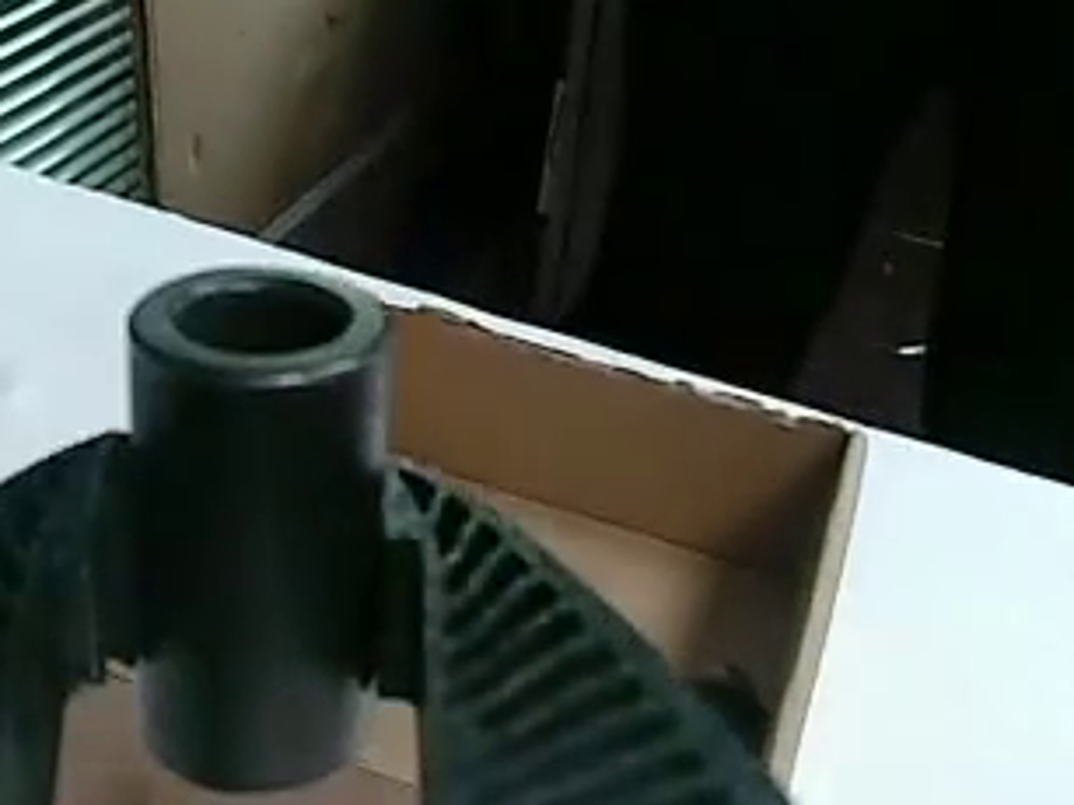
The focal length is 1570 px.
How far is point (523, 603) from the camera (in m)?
0.115
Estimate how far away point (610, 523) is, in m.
0.442
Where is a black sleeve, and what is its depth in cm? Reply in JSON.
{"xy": [257, 649], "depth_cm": 13.3}
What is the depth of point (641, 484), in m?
0.432
